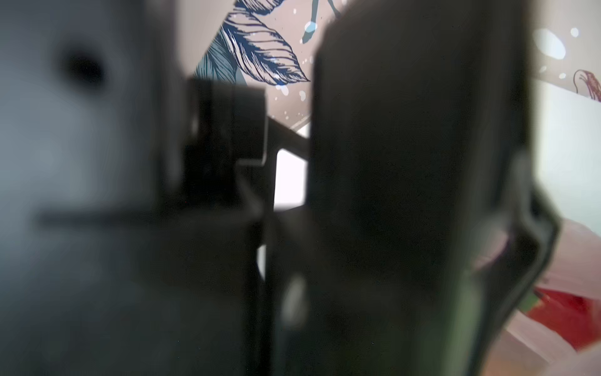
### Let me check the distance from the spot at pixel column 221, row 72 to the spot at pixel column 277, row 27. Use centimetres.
13.4

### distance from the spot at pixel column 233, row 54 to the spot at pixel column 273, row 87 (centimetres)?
10.8

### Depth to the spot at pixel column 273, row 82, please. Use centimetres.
46.6

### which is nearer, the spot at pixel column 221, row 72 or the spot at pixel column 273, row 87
spot at pixel column 221, row 72

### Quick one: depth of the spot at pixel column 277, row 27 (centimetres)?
40.1

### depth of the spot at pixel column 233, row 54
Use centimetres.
38.9

